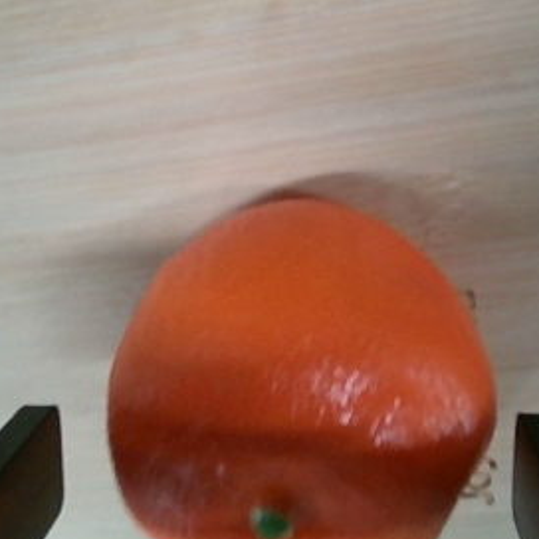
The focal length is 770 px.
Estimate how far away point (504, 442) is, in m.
0.20
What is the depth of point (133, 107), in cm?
16.0
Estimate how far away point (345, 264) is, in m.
0.14
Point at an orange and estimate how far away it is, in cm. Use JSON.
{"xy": [302, 395], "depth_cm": 12.3}
